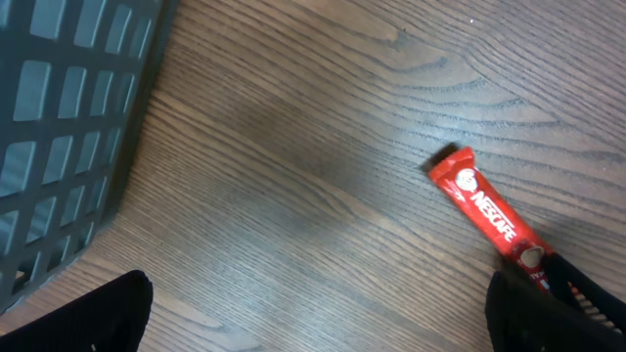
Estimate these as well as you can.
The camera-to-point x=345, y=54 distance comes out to 23 cm.
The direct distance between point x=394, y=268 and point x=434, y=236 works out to 4 cm.
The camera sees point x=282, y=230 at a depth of 26 cm.
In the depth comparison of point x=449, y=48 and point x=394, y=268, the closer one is point x=449, y=48.
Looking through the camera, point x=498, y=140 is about 23 cm away.
